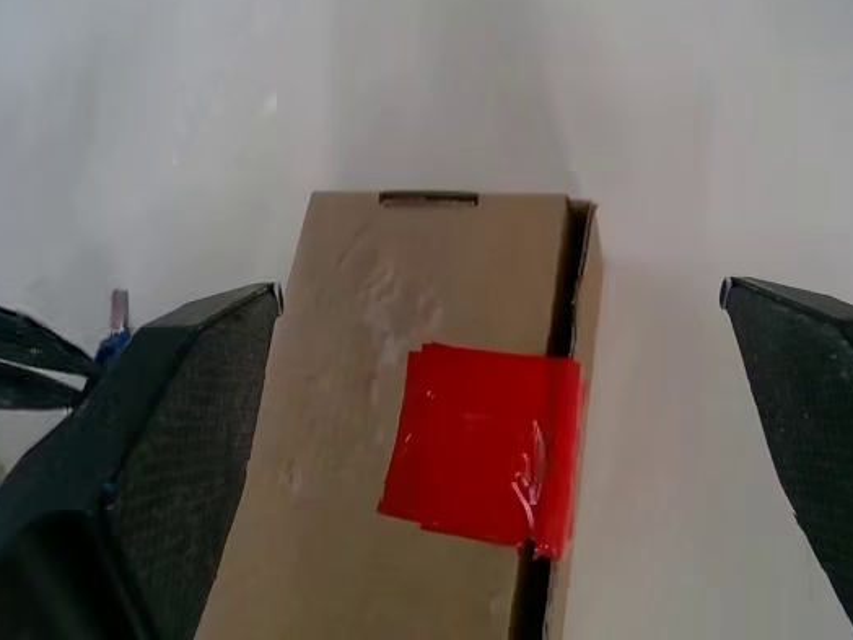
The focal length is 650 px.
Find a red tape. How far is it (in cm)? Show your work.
Position in the image: (487, 440)
Edges: (470, 537), (508, 354)
Size in pixels = √((508 - 470)² + (537 - 354)²) = 187 px
Actual size ≈ 4.5 cm
Depth = focal length · actual size / size in pixels = 650 · 4.5 / 187 = 15.6 cm
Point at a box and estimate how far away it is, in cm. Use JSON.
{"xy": [399, 272], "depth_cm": 18.6}
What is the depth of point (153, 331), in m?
0.071
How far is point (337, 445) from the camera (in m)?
0.174
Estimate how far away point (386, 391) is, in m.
0.174
